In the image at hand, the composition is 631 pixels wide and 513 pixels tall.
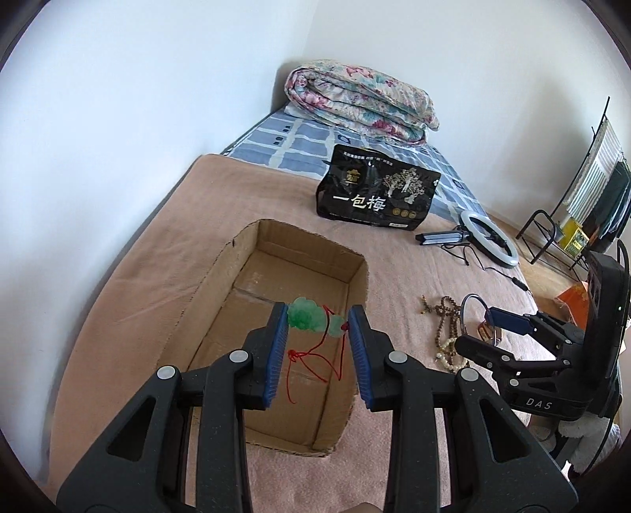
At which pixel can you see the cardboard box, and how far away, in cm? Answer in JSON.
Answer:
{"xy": [220, 268], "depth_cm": 27.2}

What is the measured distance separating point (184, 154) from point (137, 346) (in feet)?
1.266

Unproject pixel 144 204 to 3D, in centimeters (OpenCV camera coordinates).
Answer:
(-29.9, -7.7, 34.1)

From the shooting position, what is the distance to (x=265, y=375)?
0.068 metres

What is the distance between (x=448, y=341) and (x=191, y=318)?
36.6 centimetres

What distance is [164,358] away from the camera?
0.171 metres

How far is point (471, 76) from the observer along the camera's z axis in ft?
3.467

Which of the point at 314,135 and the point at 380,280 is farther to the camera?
the point at 314,135

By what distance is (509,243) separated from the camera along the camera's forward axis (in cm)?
64.2

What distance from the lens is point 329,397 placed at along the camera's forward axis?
23.1 centimetres

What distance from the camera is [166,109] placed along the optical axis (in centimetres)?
30.7

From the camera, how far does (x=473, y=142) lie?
138.2 centimetres

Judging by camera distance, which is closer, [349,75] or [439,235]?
[439,235]

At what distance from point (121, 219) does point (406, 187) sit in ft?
1.695

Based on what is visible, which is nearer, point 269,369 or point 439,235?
point 269,369

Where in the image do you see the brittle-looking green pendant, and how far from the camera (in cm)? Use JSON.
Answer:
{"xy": [311, 317], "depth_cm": 11.8}

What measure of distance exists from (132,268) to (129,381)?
165mm

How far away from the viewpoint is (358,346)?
0.287ft

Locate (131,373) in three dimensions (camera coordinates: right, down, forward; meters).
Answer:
(-0.210, 0.141, 0.188)
